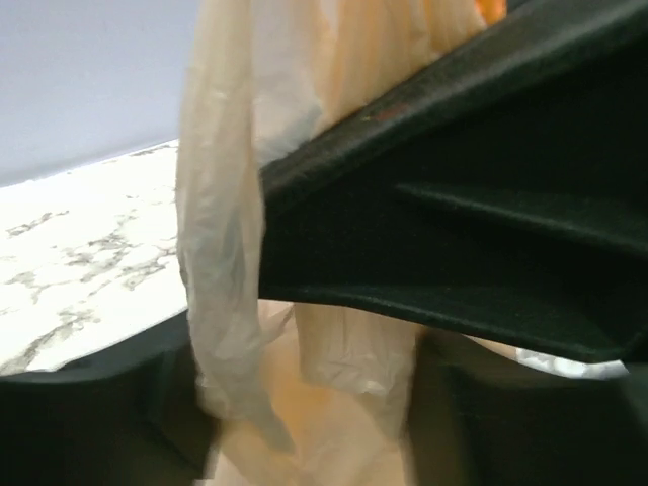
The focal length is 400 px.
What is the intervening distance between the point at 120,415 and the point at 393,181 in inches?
2.27

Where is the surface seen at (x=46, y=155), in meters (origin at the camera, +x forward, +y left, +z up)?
(0.514, 0.368, 0.121)

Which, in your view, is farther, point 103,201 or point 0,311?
point 103,201

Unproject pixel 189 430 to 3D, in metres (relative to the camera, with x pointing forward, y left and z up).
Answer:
(0.096, 0.033, -0.045)

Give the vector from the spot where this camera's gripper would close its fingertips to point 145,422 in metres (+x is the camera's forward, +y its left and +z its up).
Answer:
(-0.076, 0.027, -0.014)

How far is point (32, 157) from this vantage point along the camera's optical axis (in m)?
0.504

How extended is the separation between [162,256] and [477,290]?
0.445 metres

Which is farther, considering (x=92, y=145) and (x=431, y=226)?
(x=92, y=145)

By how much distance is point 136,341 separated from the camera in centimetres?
8.9

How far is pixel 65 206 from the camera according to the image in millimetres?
488

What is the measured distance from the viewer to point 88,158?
0.557 metres

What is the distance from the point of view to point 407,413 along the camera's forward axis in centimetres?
10.4

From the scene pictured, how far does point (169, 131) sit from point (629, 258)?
66.3 centimetres

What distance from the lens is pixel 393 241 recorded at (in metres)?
0.064

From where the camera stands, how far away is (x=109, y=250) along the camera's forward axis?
1.483 ft

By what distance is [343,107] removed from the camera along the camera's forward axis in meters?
0.061

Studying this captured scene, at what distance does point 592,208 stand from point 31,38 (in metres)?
0.567

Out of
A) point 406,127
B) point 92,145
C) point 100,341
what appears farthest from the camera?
point 92,145

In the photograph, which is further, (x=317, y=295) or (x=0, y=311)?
(x=0, y=311)

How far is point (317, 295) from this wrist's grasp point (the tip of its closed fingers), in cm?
8.1

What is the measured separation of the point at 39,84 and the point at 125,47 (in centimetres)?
11.1

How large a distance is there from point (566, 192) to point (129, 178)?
584mm

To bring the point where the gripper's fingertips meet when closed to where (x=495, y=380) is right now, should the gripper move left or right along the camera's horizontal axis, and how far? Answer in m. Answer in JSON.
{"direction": "right", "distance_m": 0.034}

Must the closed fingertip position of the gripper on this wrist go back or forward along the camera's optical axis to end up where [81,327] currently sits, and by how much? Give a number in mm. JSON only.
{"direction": "forward", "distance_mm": 231}

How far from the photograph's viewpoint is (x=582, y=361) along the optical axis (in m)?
0.070

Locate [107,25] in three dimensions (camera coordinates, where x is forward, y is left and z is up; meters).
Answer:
(0.476, 0.266, 0.270)

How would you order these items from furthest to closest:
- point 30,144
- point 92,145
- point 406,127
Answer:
point 92,145, point 30,144, point 406,127
